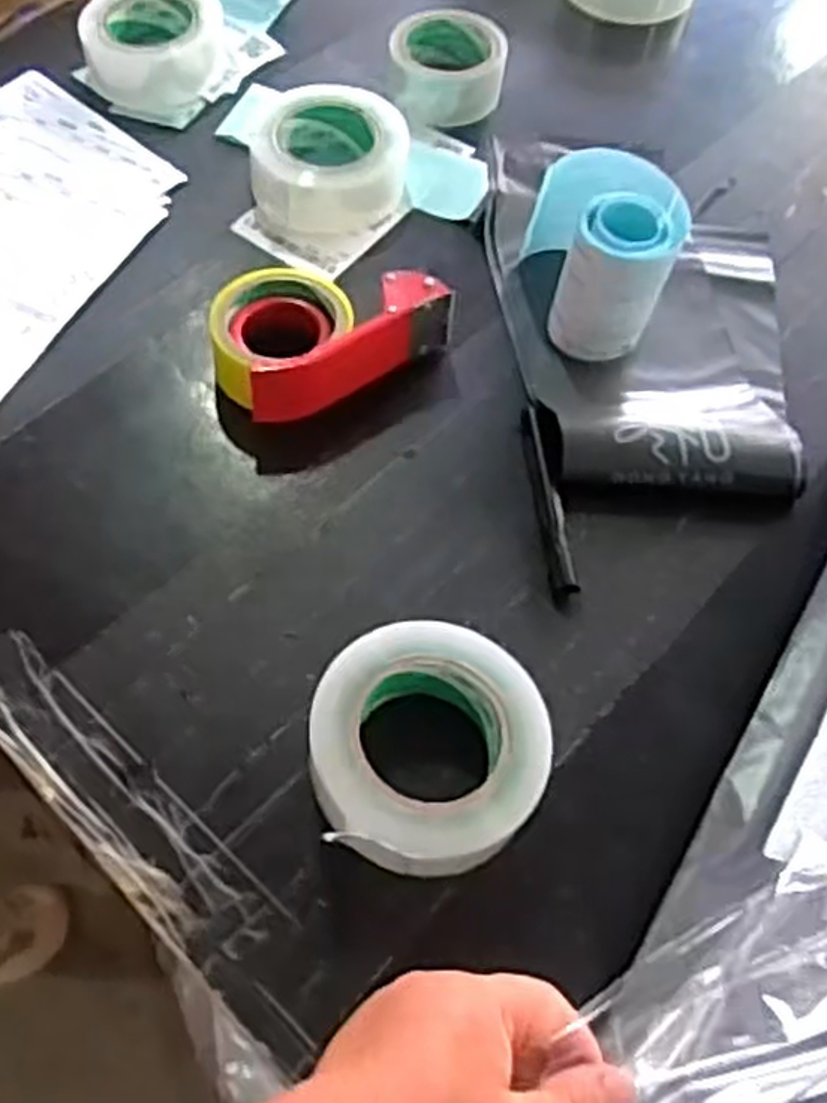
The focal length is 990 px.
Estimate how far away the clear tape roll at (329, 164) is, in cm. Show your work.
Edges: (249, 163), (408, 163)
Actual size ≈ 12.9 cm
Apparent size = 408 - 249 = 159 px
Depth = focal length × actual size / apparent size = 990 × 12.9 / 159 = 80.3 cm
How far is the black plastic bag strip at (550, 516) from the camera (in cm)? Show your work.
Edges: (530, 402), (567, 604)
Actual size ≈ 13.4 cm
Apparent size = √((567 - 530)² + (604 - 402)²) = 205 px
Depth = focal length × actual size / apparent size = 990 × 13.4 / 205 = 64.7 cm
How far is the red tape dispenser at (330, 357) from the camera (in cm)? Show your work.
Edges: (208, 339), (447, 339)
Actual size ≈ 16.7 cm
Apparent size = 447 - 208 = 239 px
Depth = focal length × actual size / apparent size = 990 × 16.7 / 239 = 69.2 cm
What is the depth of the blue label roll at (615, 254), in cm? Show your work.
Edges: (639, 156), (552, 346)
Actual size ≈ 14.7 cm
Apparent size = √((639 - 552)² + (346 - 156)²) = 209 px
Depth = focal length × actual size / apparent size = 990 × 14.7 / 209 = 69.6 cm
